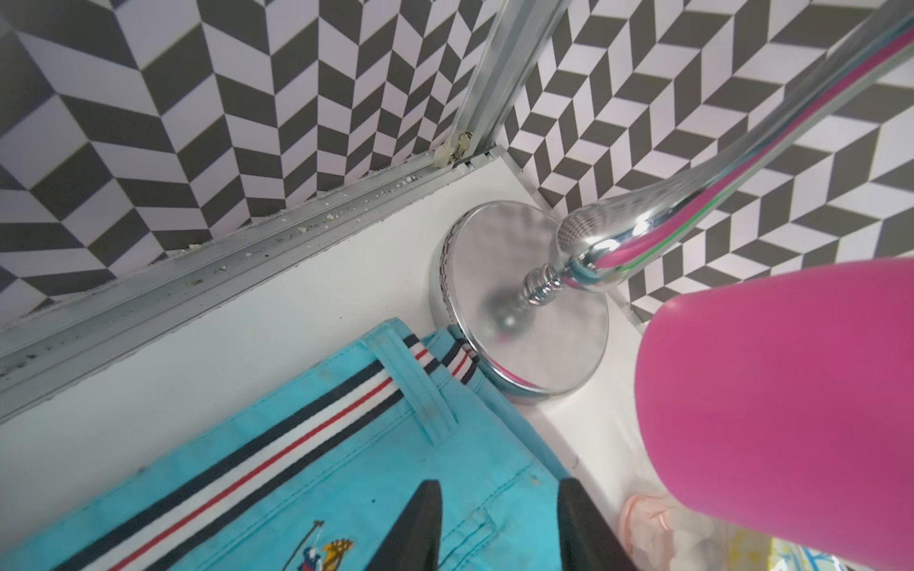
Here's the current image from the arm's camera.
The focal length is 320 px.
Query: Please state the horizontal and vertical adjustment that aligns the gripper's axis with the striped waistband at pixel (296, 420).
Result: 9 cm to the left, 4 cm down
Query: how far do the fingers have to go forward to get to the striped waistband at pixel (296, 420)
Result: 6 cm
